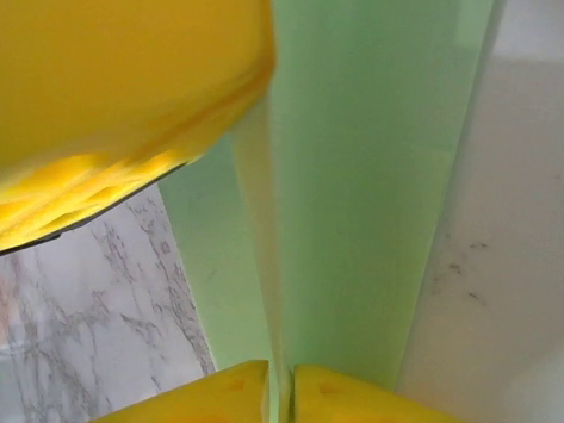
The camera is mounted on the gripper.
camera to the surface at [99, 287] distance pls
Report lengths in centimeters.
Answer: 18.5 centimeters.
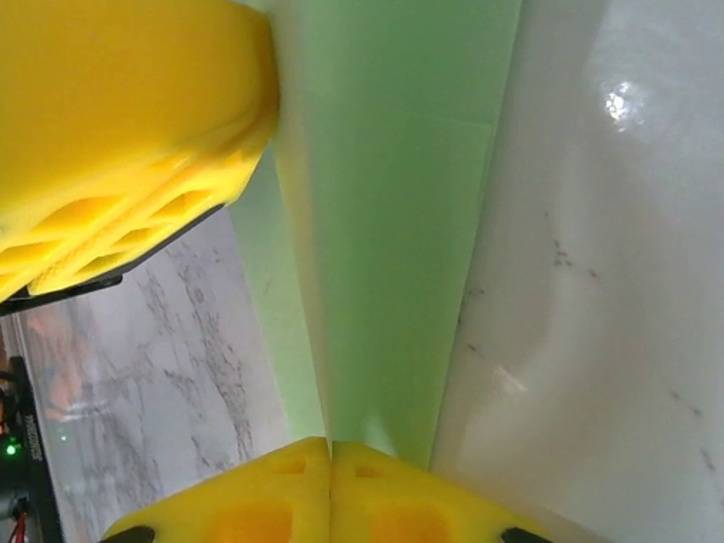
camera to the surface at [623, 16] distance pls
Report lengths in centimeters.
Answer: 6.2 centimeters.
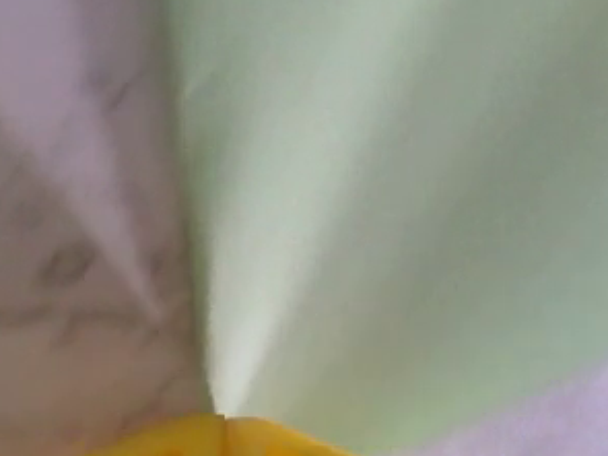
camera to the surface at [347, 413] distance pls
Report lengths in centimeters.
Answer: 10.2 centimeters.
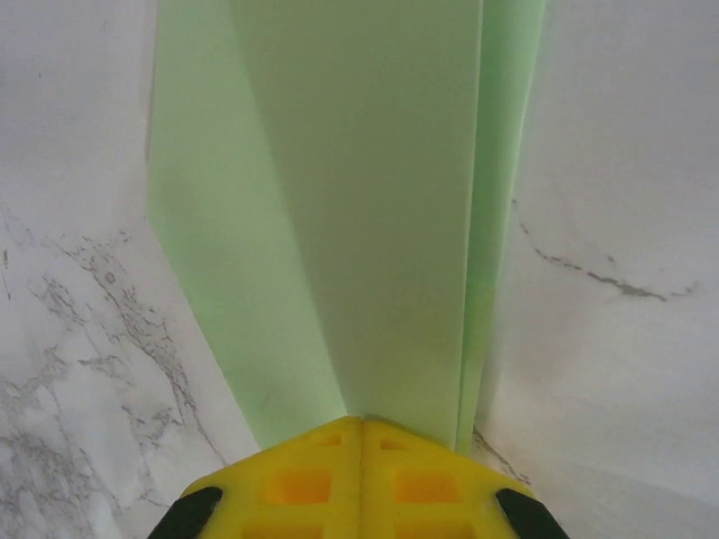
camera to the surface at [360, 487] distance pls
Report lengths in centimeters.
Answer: 6.4 centimeters.
